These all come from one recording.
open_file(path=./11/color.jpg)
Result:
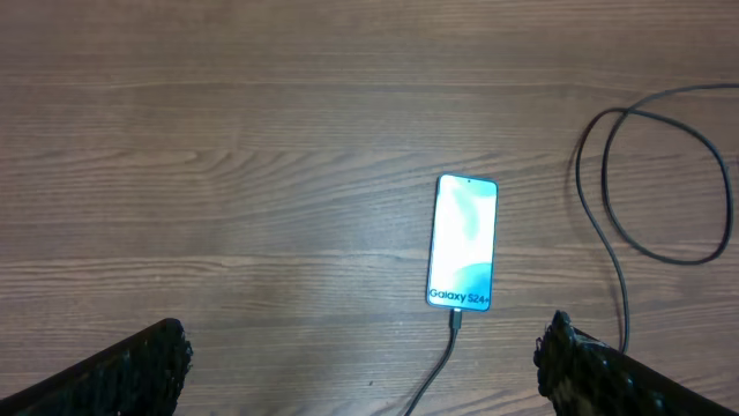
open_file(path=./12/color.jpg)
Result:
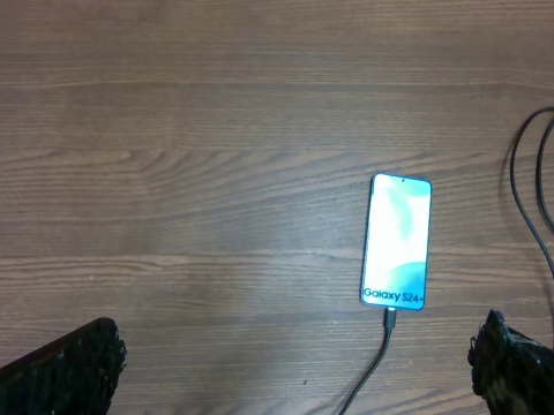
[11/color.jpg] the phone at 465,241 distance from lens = 44.6cm
